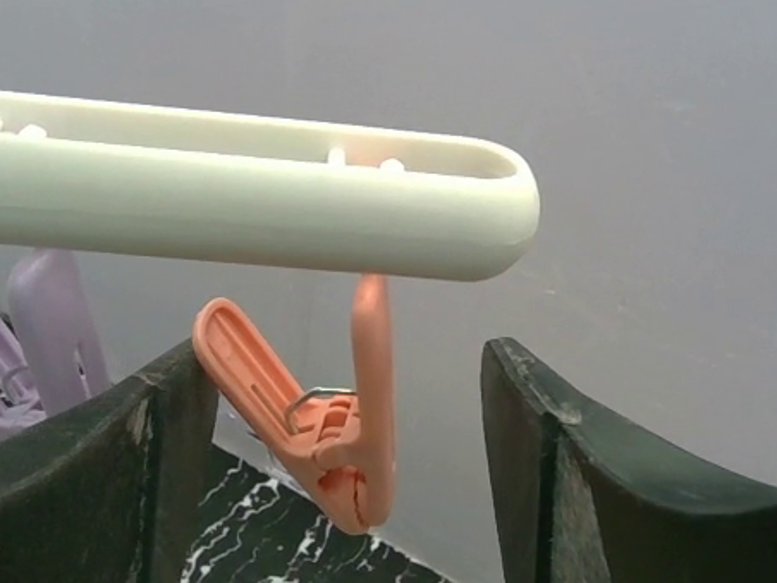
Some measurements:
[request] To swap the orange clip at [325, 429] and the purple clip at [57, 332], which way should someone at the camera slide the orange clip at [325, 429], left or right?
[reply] Left.
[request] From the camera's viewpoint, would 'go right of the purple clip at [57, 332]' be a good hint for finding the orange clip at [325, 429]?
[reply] Yes.
